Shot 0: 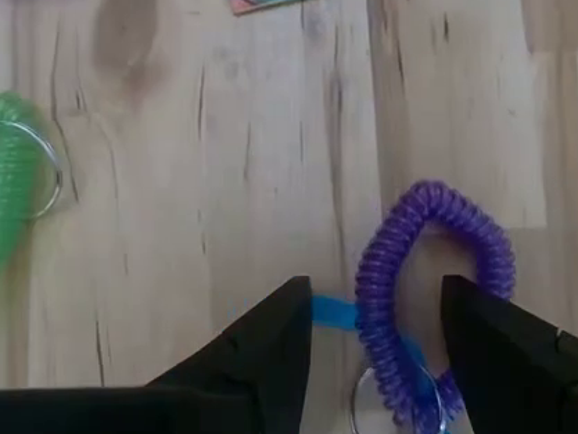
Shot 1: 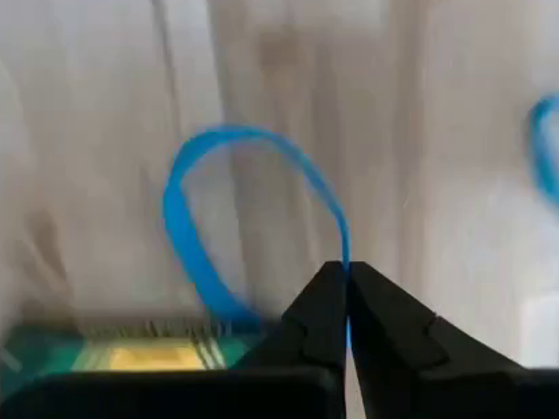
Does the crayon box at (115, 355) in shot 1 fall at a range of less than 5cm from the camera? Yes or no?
no
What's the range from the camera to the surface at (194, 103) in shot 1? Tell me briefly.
The surface at (194, 103) in shot 1 is at a depth of 11.4cm.
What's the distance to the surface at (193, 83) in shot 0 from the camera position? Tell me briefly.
Looking through the camera, the surface at (193, 83) in shot 0 is about 12.3cm away.
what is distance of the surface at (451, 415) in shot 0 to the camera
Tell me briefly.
Looking through the camera, the surface at (451, 415) in shot 0 is about 10.7cm away.
